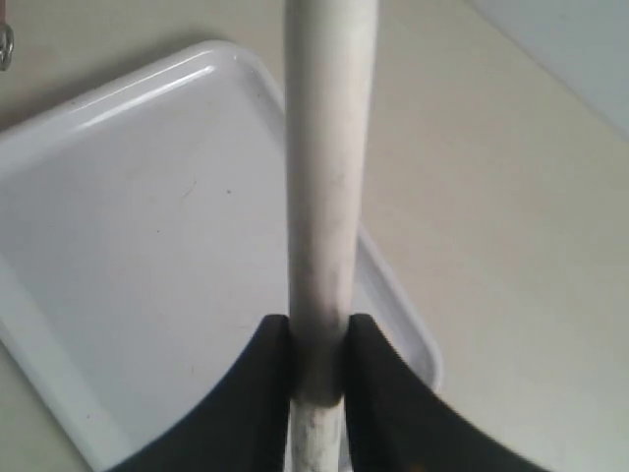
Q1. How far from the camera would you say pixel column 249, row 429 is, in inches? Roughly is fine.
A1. 3

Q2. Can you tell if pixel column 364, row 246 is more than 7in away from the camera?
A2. Yes.

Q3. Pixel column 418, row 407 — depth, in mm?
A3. 77

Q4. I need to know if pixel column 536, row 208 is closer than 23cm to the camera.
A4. No.

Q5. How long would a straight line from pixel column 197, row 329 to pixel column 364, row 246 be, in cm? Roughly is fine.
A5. 12

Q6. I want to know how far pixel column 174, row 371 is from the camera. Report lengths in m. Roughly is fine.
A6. 0.28

